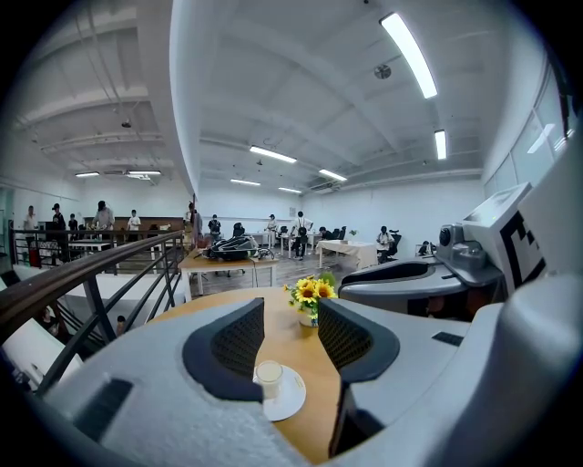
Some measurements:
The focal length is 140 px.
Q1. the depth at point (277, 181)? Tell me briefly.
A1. 6.43 m or so.

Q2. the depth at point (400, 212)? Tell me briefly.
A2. 4.07 m or so.

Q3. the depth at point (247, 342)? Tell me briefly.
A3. 0.07 m or so.

